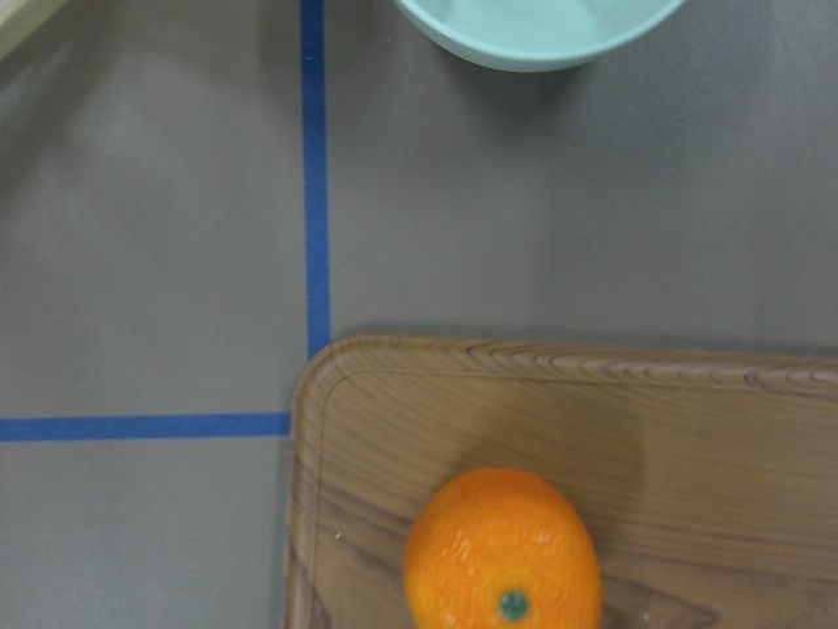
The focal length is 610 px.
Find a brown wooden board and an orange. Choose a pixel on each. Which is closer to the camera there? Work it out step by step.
Brown wooden board: pixel (694, 459), depth ≈ 25.1 cm
Orange: pixel (499, 551), depth ≈ 20.5 cm
Comparison: 20.5 < 25.1
Answer: orange
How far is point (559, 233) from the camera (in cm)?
26.4
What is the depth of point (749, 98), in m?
0.264
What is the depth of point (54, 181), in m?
0.262
